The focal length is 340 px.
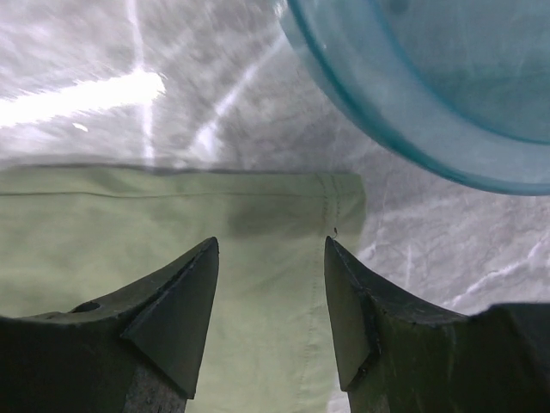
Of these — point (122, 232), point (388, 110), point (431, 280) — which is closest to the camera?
point (388, 110)

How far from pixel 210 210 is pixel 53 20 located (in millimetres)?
101

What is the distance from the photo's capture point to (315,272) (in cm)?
19.0

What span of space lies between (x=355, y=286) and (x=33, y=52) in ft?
0.506

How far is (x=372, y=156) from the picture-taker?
6.68 inches

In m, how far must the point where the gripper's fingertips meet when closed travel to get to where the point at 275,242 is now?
0.031

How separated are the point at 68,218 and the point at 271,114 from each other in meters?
0.110

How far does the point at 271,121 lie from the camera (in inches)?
6.20

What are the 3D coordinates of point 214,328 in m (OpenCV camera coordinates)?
(-0.039, 0.071, 0.195)

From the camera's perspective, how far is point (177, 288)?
93 millimetres

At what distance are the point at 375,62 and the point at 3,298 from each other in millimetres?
205

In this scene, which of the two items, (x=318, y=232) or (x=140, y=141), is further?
(x=318, y=232)

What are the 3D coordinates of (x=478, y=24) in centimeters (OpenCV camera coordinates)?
(9.0, -8.2, 15.3)

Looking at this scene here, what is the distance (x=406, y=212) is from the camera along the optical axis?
183 mm

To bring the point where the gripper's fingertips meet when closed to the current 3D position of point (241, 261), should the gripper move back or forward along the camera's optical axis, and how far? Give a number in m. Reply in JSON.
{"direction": "forward", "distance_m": 0.032}

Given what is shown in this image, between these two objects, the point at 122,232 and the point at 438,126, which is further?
the point at 122,232

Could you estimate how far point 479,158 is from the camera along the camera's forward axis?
0.085 m

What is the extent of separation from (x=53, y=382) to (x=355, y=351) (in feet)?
0.209

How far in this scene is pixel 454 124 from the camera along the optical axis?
3.20 inches

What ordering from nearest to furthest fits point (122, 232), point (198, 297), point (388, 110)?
point (388, 110)
point (198, 297)
point (122, 232)

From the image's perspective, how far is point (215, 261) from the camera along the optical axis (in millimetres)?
142

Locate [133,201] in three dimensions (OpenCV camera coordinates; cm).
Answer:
(-7.2, -0.1, 16.3)

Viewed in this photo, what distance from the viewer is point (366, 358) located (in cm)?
7.3

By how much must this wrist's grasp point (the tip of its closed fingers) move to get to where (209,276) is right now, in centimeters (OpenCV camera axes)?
(-2.3, 0.9, -1.9)

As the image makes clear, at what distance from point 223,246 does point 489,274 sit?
162mm

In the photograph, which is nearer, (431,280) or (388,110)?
(388,110)

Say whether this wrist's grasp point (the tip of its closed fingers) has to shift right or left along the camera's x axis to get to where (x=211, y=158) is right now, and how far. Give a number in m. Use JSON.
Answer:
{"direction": "left", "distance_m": 0.028}
